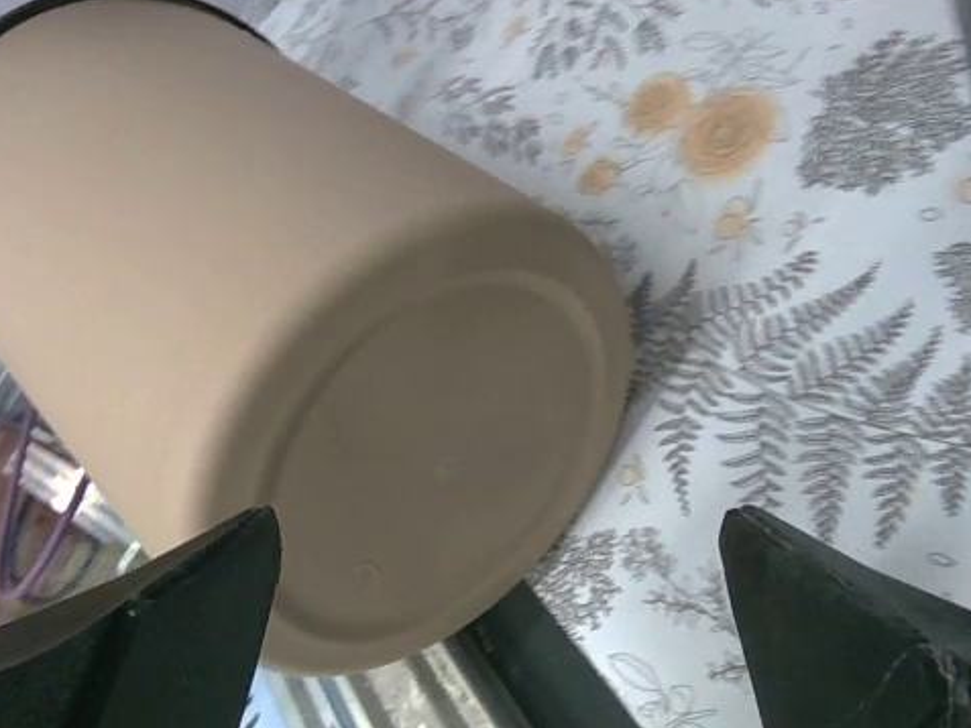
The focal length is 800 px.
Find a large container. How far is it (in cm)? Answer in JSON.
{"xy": [257, 293], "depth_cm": 18.2}
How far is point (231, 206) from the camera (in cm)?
20.0
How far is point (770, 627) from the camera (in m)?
0.120
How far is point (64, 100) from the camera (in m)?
0.252
